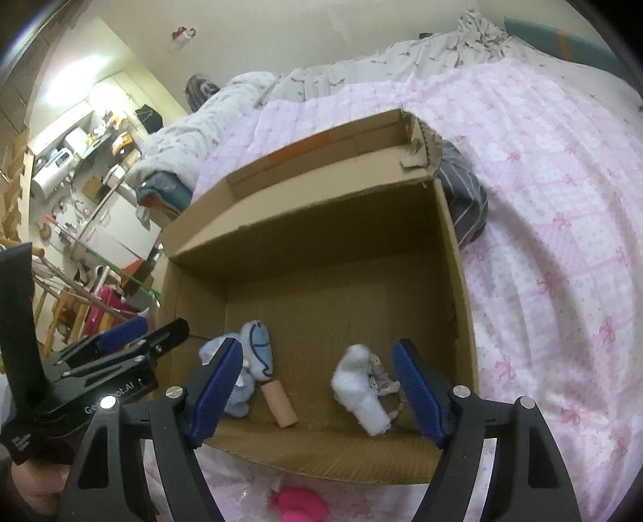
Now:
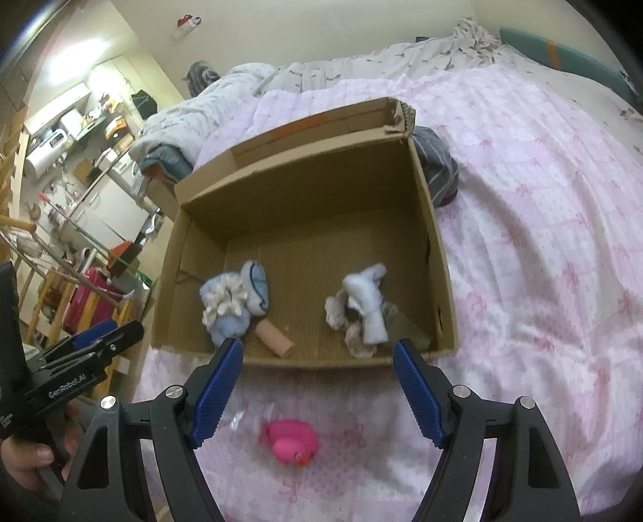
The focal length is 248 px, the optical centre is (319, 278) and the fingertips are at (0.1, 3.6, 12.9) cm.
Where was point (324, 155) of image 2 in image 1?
[332, 203]
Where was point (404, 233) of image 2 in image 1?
[425, 287]
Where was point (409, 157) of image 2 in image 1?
[435, 203]
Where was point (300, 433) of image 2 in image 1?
[307, 505]
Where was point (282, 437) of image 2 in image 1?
[290, 510]
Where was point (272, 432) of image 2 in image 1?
[280, 503]
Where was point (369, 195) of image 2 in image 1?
[385, 242]
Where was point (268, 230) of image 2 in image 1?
[271, 278]
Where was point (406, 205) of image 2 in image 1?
[430, 248]
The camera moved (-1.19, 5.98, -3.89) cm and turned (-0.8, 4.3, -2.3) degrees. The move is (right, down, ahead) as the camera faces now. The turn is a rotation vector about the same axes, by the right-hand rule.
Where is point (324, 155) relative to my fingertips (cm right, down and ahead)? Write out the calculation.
Match in image 1: (332, 203)
Lens distortion: too large to triangulate
Estimated depth ≈ 21.2 cm
Right of the camera ≈ 0.5 cm
Down from the camera ≈ -11.5 cm
From the fingertips = (right, down, depth) − fingertips = (0.5, -11.5, 21.2) − (0.1, 3.6, 12.9) = (0.4, -15.1, 8.3) cm
Between the fingers? no
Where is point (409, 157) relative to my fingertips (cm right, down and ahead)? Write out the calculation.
Match in image 1: (435, 203)
Lens distortion: too large to triangulate
Estimated depth ≈ 20.2 cm
Right of the camera ≈ 8.4 cm
Down from the camera ≈ -11.4 cm
From the fingertips = (right, down, depth) − fingertips = (8.4, -11.4, 20.2) − (0.1, 3.6, 12.9) = (8.3, -15.0, 7.3) cm
Between the fingers? no
